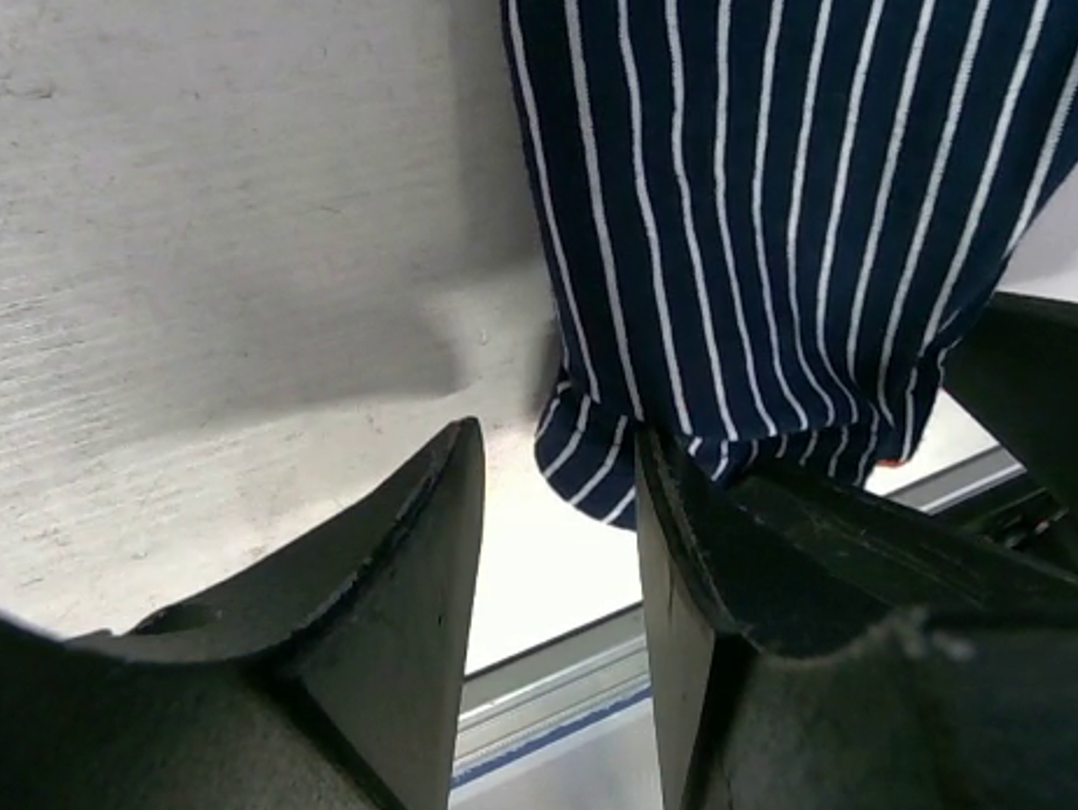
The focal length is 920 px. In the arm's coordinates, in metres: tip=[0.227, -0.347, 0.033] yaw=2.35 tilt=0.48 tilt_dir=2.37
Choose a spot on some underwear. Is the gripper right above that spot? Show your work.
Underwear: pixel (785, 66)
Where the gripper would land: (519, 360)
Error right in the picture ≈ 0.040 m
Error up in the picture ≈ 0.053 m
Picture right, in the arm's axes = (cos(yaw), sin(yaw)) = (cos(2.35), sin(2.35)) = (-0.703, 0.711)
Picture up, in the arm's axes = (-sin(yaw), cos(yaw)) = (-0.711, -0.703)
Move = error right × picture right + error up × picture up = 0.040 × (-0.703, 0.711) + 0.053 × (-0.711, -0.703) = (-0.066, -0.009) m
Goal = tip + move = (0.227, -0.347) + (-0.066, -0.009) = (0.161, -0.356) m
Length of the move = √((-0.066)² + (-0.009)²) = 0.067 m
Lined up (within 0.02 m)? 0.067 ≥ 0.02, so no
